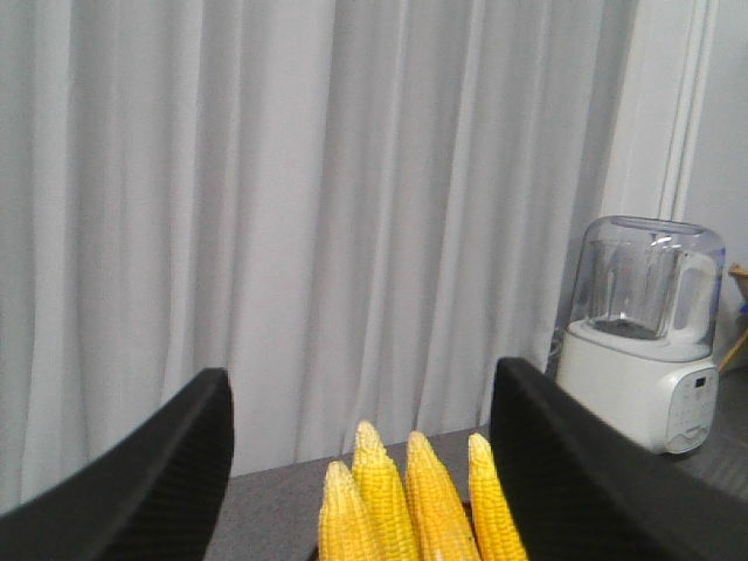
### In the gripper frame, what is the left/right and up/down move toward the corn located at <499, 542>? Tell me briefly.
Jog 10.9 centimeters right and 29.3 centimeters down.

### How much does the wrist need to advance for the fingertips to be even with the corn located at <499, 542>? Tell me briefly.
Roughly 23.0 centimeters ahead of the tips.

